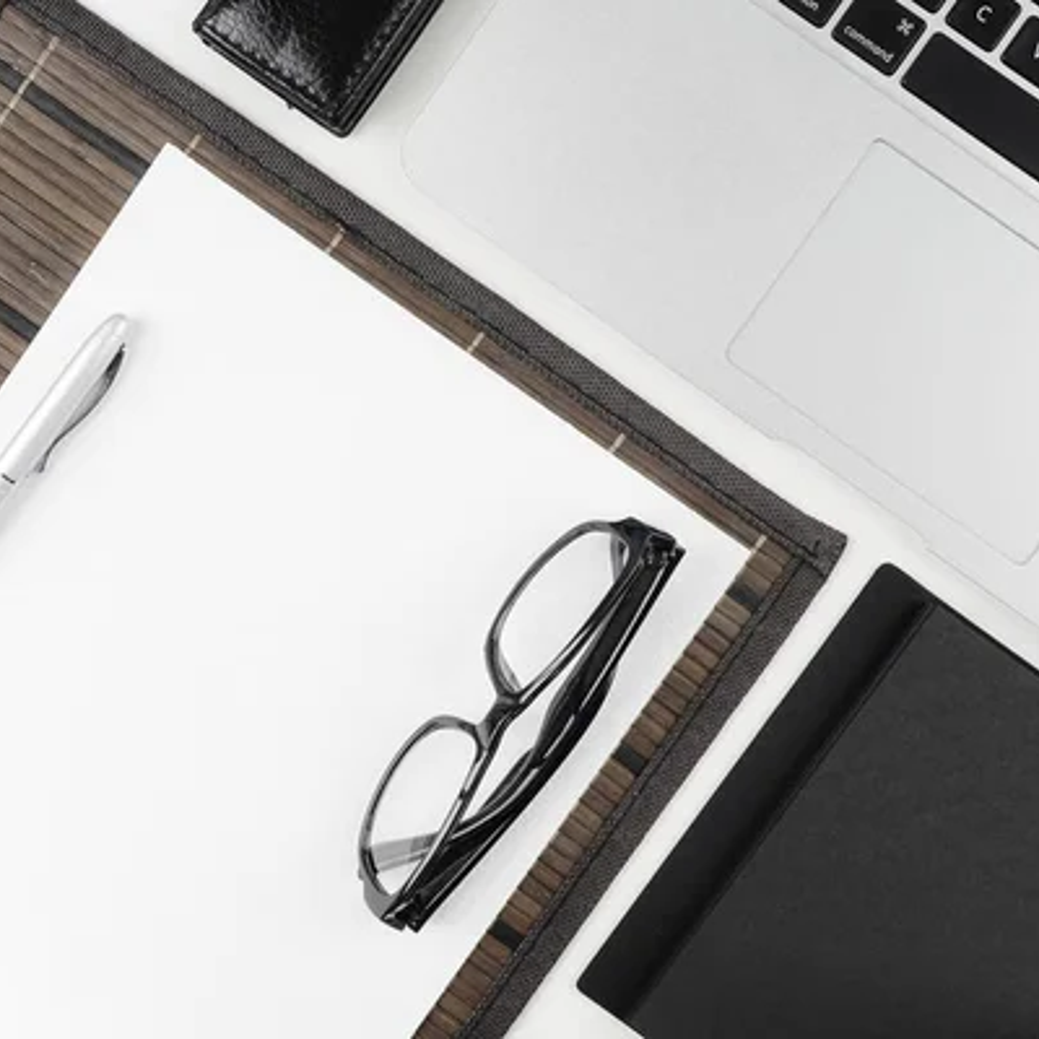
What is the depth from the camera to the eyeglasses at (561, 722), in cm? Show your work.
Edges: (644, 524), (371, 913)
True span across the line of sight: about 17.9 cm
Span in the image = sqrt((644 - 371)^2 + (913 - 524)^2) = 475 px
Focal length: about 1350 px
Depth = focal length * true span / span in the image = 1350 * 17.9 / 475 = 50.9 cm
